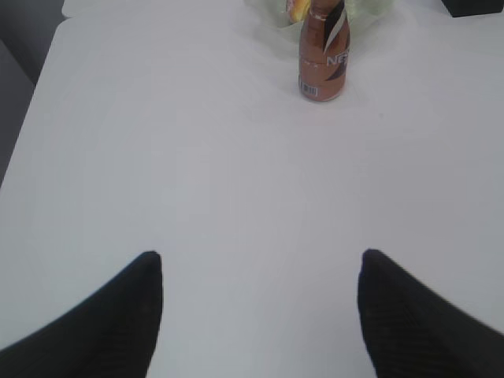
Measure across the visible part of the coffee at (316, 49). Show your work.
Physical size ≈ 5.5 cm
Edge pixels: (299, 49), (348, 51)
Size in pixels = sqrt((348 - 299)^2 + (51 - 49)^2) = 49 px
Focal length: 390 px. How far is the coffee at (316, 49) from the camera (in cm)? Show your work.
Depth = focal length * physical size / size in pixels = 390 * 5.5 / 49 = 43.8 cm
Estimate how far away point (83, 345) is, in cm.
7.1
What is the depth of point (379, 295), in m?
0.101
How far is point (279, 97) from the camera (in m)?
0.493
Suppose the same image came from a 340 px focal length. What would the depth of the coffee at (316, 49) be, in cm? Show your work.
Depth = focal length * physical size / size in pixels = 340 * 5.5 / 49 = 38.2 cm
